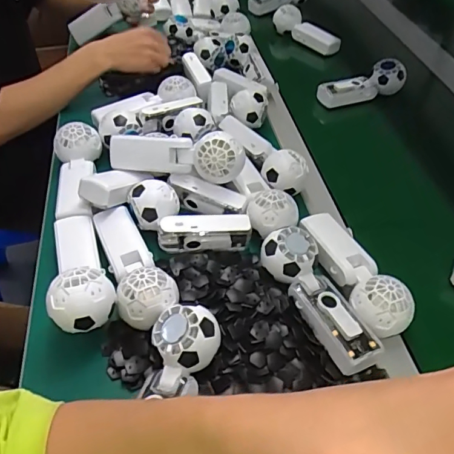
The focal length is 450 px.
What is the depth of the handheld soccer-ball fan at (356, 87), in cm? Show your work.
Edge pixels: (320, 103), (406, 69)
Real span ≈ 16.9 cm
Span in pixels = √((406 − 320)² + (103 − 69)²) = 92 px
Depth = focal length × real span / span in pixels = 450 × 16.9 / 92 = 82.7 cm
